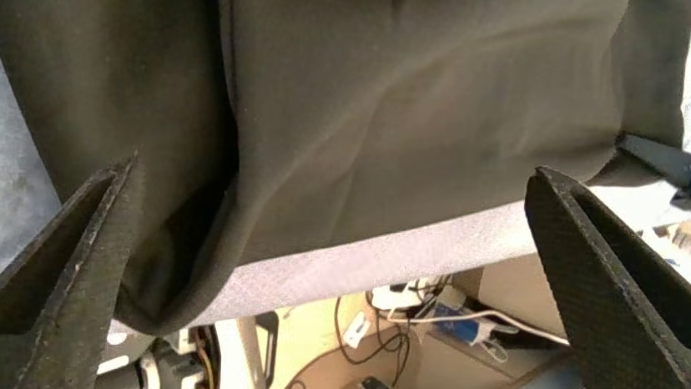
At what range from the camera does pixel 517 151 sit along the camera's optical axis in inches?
15.73

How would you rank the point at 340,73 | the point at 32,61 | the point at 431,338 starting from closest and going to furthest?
1. the point at 32,61
2. the point at 340,73
3. the point at 431,338

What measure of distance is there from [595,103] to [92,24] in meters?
0.423

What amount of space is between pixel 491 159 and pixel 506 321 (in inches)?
48.56

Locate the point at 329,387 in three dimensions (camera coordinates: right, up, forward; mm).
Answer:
(-42, -448, 1295)

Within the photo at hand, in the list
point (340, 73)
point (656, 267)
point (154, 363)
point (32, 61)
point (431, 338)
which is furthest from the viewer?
point (431, 338)

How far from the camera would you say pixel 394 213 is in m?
0.316

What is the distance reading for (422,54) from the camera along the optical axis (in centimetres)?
24.3

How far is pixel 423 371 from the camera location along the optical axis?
1.510 meters

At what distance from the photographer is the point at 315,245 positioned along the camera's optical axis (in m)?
0.287

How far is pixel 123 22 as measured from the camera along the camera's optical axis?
17.5 centimetres

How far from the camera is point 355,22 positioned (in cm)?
22.2

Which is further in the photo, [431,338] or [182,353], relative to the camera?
[431,338]

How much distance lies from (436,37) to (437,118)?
2.64 inches

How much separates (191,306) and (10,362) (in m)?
0.128

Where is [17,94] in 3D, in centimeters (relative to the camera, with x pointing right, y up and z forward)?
(-10.2, 3.1, 16.5)

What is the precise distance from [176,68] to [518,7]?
18.4cm

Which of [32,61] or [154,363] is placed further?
[154,363]

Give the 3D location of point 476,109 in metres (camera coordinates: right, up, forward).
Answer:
(0.075, 0.050, 0.336)

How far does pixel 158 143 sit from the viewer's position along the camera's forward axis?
0.191 m

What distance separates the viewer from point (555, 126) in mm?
438

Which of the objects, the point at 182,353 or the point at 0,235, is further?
the point at 182,353

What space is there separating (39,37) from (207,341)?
0.684 m
